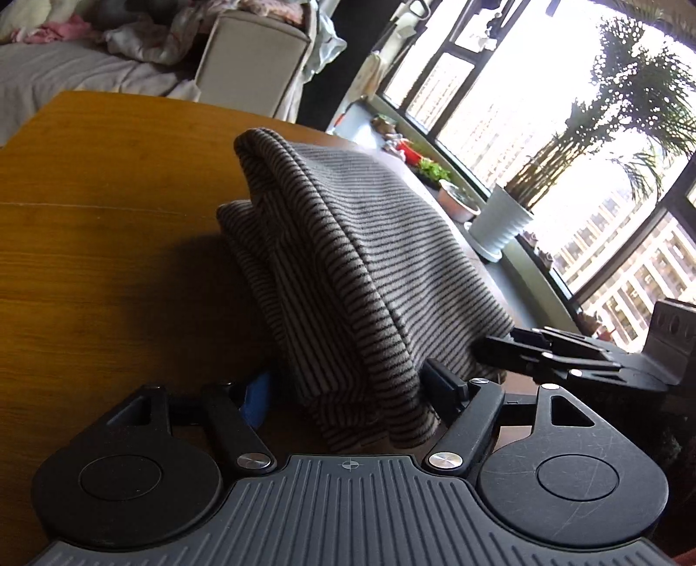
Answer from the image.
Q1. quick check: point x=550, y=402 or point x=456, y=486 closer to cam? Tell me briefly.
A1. point x=456, y=486

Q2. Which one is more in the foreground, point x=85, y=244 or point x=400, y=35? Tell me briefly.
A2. Point x=85, y=244, it seems.

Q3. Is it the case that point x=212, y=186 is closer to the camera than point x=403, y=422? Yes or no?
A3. no

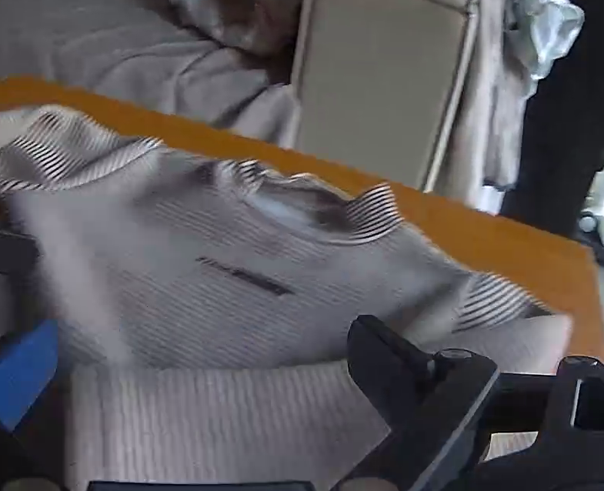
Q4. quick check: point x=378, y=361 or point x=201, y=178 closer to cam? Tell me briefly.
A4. point x=378, y=361

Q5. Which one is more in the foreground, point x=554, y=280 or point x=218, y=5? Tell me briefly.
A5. Point x=554, y=280, it seems.

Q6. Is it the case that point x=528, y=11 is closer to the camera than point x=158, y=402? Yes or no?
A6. no

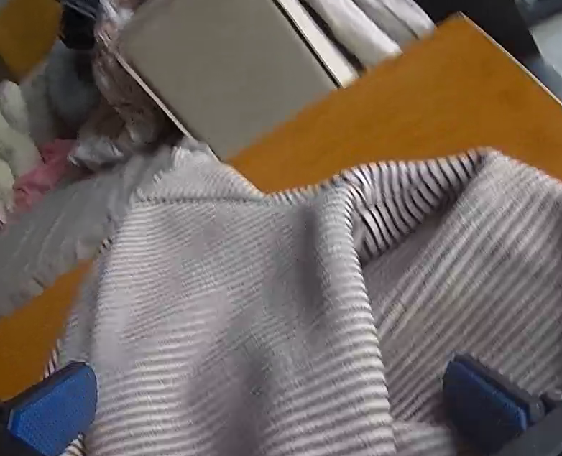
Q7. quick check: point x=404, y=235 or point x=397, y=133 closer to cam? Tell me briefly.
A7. point x=404, y=235

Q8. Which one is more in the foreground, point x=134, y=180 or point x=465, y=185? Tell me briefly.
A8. Point x=465, y=185, it seems.

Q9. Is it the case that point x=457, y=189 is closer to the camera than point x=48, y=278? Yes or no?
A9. yes

